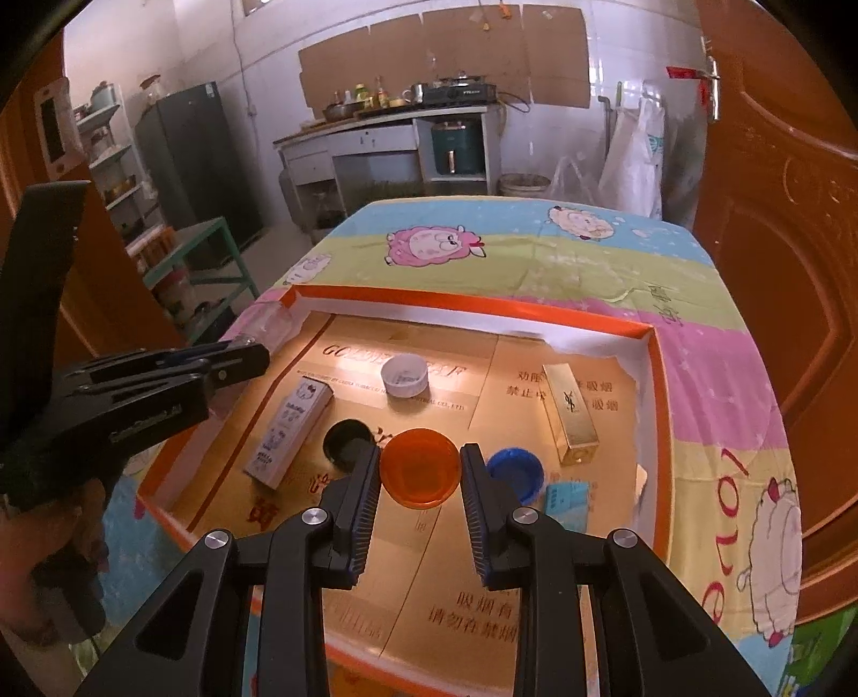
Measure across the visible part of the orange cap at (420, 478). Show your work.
Actual span ≈ 2.9 cm
Edge pixels: (420, 428), (420, 509)
Apparent span = 509 - 428 = 81 px
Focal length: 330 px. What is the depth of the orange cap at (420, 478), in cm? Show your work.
Distance = focal length * actual span / apparent span = 330 * 2.9 / 81 = 11.8 cm
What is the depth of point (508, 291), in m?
0.281
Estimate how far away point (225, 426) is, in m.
0.221
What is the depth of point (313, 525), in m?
0.070
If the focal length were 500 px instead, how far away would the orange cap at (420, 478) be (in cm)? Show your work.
Distance = focal length * actual span / apparent span = 500 * 2.9 / 81 = 17.9 cm
